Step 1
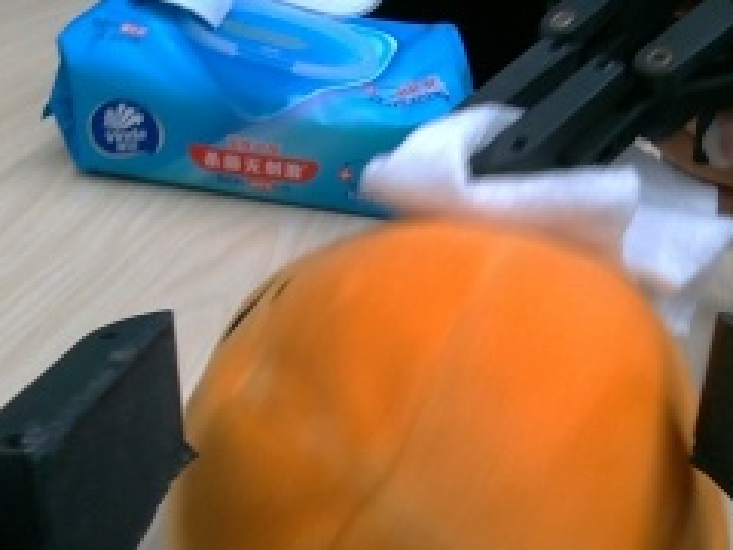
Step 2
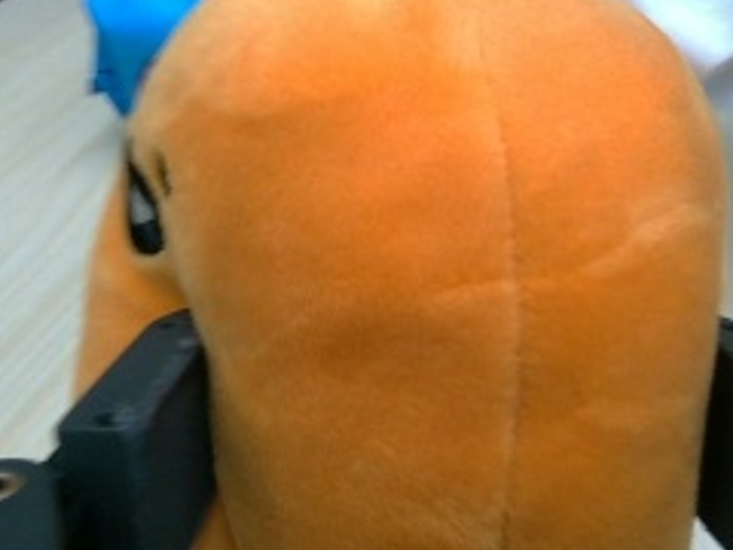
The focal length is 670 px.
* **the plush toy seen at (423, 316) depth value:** 6.4 cm
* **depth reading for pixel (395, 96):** 6.5 cm
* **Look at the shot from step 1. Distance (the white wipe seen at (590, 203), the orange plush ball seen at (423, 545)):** 8.8 cm
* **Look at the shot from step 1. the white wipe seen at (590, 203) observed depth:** 13.6 cm
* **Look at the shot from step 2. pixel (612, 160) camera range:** 6.5 cm
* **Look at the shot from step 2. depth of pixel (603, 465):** 6.7 cm
